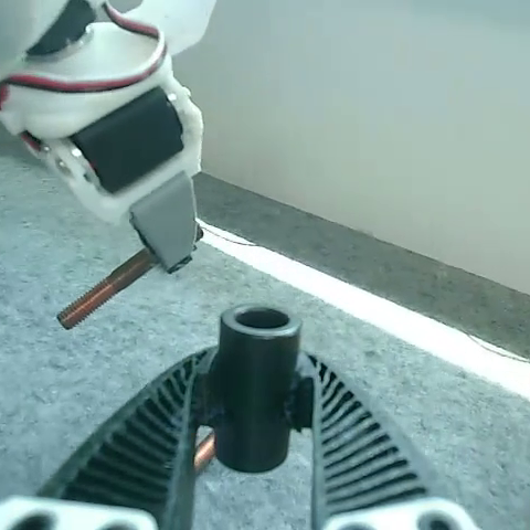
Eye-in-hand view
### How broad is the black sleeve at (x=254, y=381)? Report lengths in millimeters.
20 mm

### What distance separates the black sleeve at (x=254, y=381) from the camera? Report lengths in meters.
0.111 m

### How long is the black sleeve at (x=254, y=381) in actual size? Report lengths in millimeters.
40 mm

